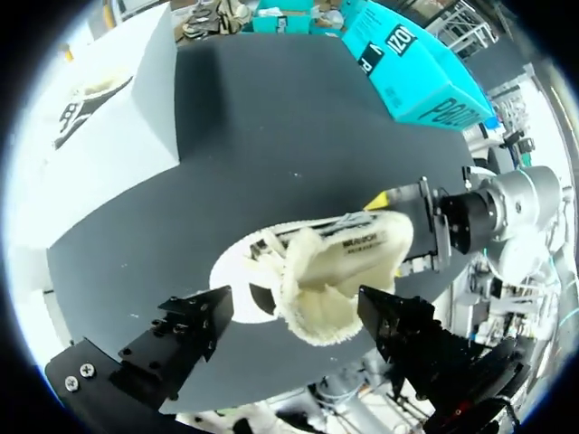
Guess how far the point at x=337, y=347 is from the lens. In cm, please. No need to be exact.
25cm
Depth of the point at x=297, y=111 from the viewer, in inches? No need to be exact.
10in
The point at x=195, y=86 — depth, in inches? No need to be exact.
9in
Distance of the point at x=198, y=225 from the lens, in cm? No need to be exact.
21cm
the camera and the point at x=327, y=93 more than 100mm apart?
yes
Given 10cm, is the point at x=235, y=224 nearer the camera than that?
no
